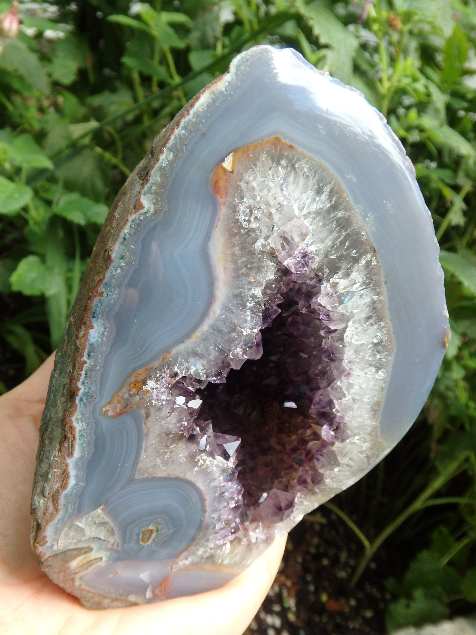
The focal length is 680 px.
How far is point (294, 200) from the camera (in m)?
0.189
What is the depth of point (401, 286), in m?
0.197
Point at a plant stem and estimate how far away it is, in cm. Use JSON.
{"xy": [171, 88], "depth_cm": 30.2}
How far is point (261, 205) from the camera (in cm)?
18.8
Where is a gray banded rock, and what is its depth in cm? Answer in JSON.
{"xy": [237, 336], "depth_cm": 19.5}
